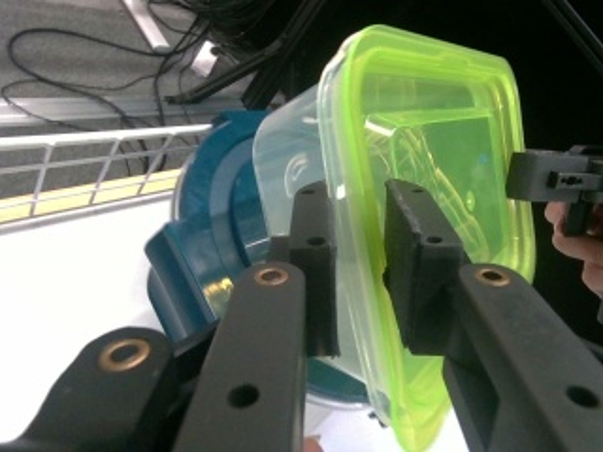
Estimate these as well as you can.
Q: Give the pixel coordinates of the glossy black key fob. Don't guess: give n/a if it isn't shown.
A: n/a
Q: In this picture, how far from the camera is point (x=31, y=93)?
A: 1260mm
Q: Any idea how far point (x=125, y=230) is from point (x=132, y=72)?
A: 1540mm
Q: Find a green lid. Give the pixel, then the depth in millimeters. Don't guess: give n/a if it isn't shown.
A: (x=432, y=161), 187mm
